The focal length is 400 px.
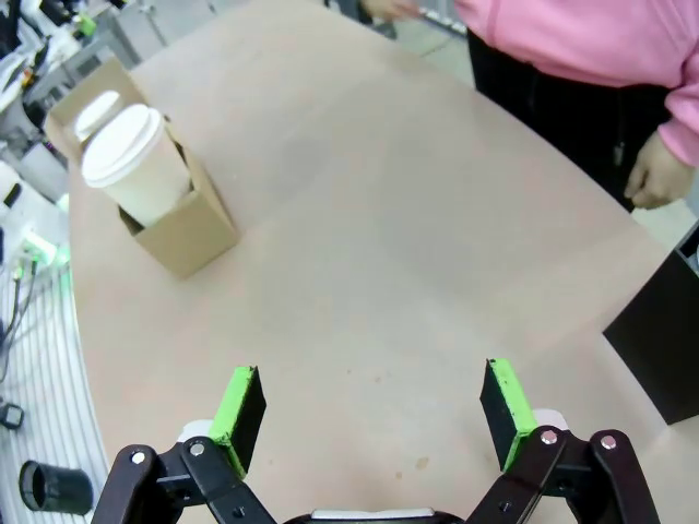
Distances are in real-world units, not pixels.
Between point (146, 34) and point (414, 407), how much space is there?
11.547 feet

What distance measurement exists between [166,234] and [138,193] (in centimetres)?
5.4

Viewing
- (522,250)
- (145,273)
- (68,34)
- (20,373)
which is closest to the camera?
(522,250)

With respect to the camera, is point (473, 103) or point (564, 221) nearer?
point (564, 221)

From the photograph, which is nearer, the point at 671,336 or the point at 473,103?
the point at 671,336

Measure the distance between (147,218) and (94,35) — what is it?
6.851 feet

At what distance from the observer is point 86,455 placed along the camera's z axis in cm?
49.4

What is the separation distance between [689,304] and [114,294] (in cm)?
56.8

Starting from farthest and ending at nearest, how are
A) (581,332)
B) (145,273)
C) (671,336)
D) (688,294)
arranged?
(145,273) → (581,332) → (671,336) → (688,294)

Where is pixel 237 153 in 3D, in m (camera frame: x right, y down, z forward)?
(-0.149, -0.158, 0.505)

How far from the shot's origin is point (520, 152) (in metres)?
0.409

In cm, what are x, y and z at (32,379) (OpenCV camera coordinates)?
(-62.8, 21.5, 58.9)

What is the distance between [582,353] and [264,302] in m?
0.299

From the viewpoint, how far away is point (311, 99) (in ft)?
1.727

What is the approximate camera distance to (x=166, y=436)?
0.339 m

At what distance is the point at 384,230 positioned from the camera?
39.6 cm

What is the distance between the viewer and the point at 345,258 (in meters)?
0.391

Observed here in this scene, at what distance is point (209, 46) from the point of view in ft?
2.335

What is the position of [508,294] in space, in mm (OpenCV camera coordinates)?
(142, 21, 337)

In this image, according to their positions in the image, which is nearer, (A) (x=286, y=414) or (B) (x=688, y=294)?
(B) (x=688, y=294)

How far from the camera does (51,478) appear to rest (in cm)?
40.3

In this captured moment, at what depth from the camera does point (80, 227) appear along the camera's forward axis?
0.525m

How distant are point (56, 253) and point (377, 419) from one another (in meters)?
0.785
